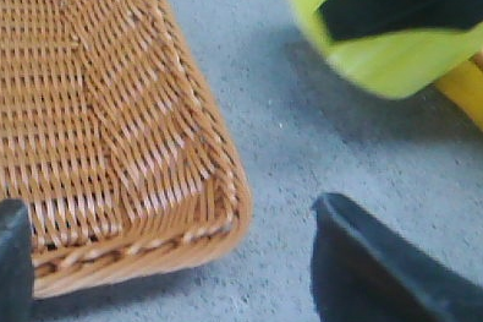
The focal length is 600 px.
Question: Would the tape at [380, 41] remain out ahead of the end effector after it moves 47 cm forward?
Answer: No

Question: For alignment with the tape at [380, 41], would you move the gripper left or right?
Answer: Right

